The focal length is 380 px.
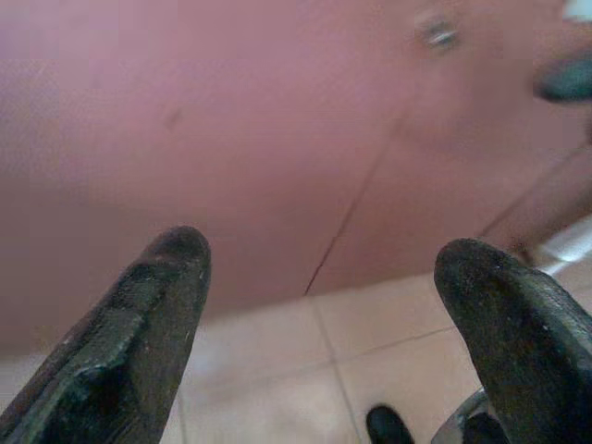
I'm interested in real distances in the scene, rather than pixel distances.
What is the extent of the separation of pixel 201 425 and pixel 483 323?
0.693 meters

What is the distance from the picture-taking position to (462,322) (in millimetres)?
89

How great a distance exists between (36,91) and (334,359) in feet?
2.216

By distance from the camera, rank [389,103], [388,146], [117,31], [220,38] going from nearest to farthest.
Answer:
[117,31] < [220,38] < [389,103] < [388,146]

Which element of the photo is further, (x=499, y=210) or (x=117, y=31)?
(x=499, y=210)

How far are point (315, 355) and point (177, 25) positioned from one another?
0.662 m

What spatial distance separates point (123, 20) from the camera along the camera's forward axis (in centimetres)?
22.2

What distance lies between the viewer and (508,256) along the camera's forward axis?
0.084 meters

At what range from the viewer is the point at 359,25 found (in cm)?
27.1

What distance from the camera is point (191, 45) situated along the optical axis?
248mm

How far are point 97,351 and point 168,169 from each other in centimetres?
30.0

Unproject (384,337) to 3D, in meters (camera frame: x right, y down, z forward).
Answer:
(0.184, 0.255, 0.795)

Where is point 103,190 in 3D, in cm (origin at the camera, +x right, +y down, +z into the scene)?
(-17.5, -2.5, 33.4)

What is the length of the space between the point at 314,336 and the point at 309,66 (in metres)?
0.601

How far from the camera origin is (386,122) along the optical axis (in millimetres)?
369

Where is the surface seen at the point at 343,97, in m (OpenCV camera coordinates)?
(0.040, -0.106, 0.327)

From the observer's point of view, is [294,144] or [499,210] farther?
[499,210]

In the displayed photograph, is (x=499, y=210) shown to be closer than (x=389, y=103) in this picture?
No

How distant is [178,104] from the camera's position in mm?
285

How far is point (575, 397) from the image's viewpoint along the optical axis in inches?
2.27

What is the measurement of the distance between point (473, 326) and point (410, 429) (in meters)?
0.756

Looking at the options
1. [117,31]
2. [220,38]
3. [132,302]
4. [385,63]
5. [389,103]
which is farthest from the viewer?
[389,103]

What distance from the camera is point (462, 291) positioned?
0.293 ft
